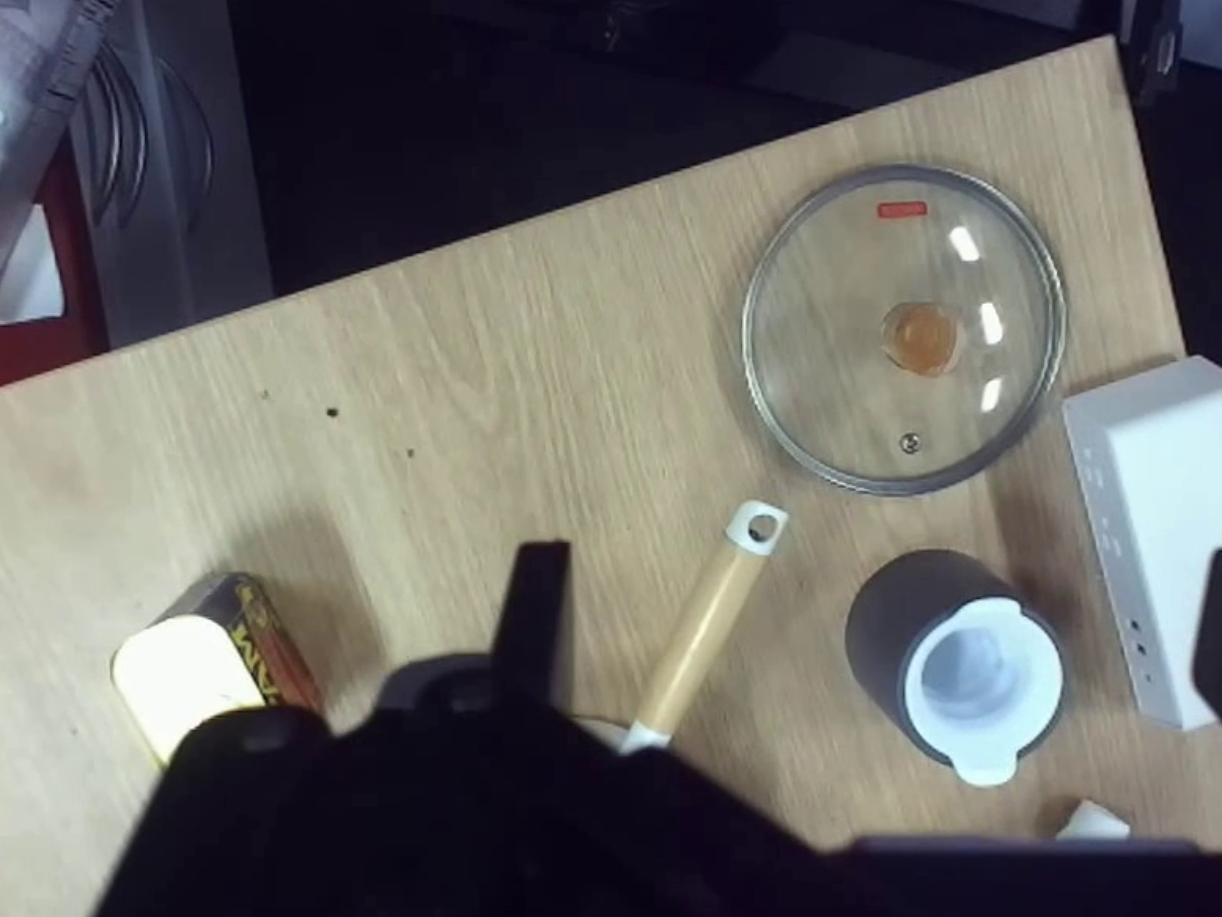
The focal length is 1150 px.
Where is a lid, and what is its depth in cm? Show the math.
Position in the image: (906, 290)
Edges: (836, 481), (971, 178)
Apparent span = √((971 - 836)² + (481 - 178)²) = 332 px
Physical span ≈ 17.3 cm
Depth = focal length × physical span / apparent span = 1150 × 17.3 / 332 = 59.9 cm
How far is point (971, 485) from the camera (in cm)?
63.8
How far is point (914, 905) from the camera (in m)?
0.082
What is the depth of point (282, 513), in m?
0.600
